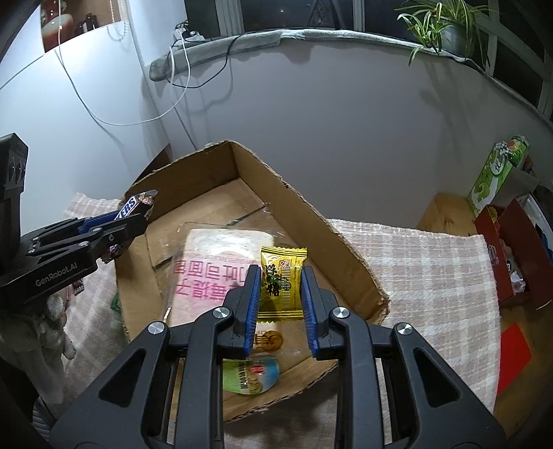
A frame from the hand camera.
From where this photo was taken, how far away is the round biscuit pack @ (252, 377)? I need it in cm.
about 11.7 cm
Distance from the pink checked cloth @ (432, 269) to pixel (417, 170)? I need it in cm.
about 48.2 cm
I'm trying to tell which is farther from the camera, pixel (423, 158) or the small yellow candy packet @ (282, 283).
pixel (423, 158)
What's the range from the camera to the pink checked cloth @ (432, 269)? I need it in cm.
about 17.9 cm
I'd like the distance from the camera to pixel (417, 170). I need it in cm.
about 53.4 cm
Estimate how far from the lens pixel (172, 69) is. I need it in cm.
about 43.3 cm
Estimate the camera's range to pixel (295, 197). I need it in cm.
about 18.0 cm
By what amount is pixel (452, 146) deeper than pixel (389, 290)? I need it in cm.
about 25.7 cm
